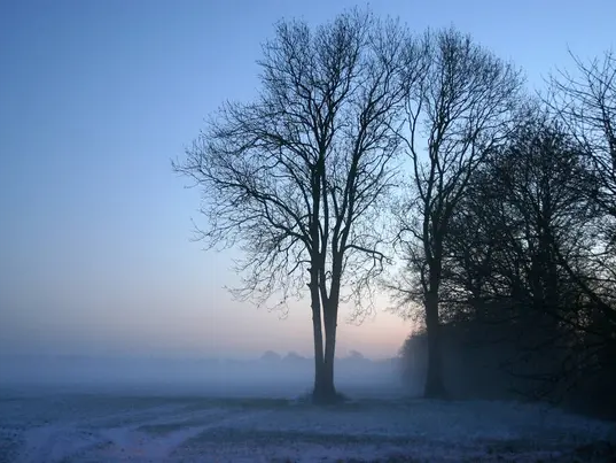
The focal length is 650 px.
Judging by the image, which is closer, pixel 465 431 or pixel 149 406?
pixel 465 431

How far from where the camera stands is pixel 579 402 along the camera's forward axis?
960 inches

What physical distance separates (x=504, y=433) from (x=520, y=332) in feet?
18.0

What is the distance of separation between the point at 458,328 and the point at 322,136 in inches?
508

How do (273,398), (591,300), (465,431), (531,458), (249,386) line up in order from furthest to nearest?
1. (249,386)
2. (273,398)
3. (465,431)
4. (531,458)
5. (591,300)

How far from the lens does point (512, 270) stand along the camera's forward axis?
15.0m

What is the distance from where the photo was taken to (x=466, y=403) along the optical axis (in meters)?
30.5

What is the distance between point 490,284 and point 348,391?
36.8 metres

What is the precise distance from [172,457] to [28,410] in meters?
13.0

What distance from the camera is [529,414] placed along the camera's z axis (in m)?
25.8

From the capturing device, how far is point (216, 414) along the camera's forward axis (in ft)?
90.1

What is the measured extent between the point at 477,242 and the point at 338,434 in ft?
28.0

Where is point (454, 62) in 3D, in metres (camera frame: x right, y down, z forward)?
(7.79, -8.95, 34.46)

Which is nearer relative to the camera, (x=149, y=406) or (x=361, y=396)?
(x=149, y=406)

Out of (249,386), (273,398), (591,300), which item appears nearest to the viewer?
(591,300)

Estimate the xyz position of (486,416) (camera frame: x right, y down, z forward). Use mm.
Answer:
(6933, 7154, 25135)

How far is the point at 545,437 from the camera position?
19658 millimetres

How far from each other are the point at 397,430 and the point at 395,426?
774 mm

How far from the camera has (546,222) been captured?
47.7ft

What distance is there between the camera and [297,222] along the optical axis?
33.5m

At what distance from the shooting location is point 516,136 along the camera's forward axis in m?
17.8

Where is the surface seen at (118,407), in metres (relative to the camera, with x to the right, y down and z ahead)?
(-8.63, 8.00, 29.96)

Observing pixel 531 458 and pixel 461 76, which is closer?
pixel 531 458
